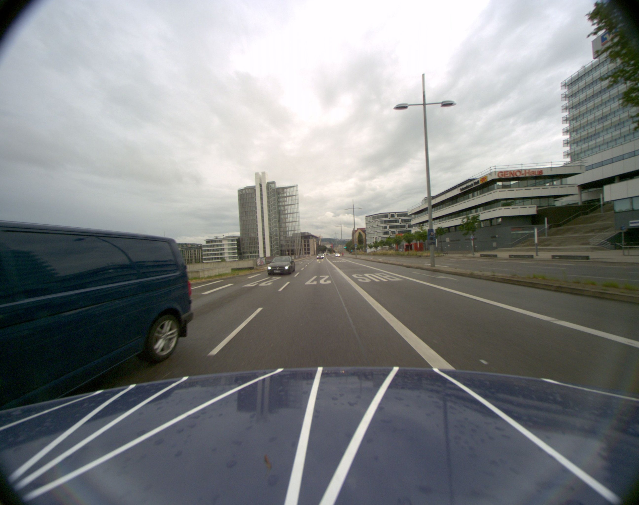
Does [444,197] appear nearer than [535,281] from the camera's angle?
No

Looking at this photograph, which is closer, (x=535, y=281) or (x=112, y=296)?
(x=112, y=296)

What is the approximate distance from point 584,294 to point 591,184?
79.7m

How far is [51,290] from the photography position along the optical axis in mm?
2091

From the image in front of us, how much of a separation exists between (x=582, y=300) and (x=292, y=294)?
9.16 metres

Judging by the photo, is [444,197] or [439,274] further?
[444,197]

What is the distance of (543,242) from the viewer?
136 feet

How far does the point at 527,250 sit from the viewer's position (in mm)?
40369

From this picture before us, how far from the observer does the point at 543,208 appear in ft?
156

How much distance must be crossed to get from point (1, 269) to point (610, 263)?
29.6 m

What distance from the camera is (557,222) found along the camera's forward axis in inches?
1830

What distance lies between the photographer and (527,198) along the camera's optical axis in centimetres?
5294

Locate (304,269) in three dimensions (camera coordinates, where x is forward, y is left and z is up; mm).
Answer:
(22936, 1661, -1438)

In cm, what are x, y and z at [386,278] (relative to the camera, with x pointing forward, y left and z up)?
(1349, -397, -140)

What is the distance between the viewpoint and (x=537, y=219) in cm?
4906

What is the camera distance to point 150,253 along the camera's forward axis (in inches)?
135

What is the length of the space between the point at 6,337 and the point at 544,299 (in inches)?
419

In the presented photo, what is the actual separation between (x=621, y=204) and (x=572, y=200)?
43.7 metres

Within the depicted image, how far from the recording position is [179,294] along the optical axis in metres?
3.87

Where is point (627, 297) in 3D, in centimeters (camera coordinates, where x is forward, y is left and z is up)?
(616, -842, -115)

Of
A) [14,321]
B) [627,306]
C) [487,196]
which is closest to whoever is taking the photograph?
[14,321]

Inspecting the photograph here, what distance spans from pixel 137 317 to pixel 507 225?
65.4m

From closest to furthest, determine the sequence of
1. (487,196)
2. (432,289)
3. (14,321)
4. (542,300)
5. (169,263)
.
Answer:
(14,321) → (169,263) → (542,300) → (432,289) → (487,196)
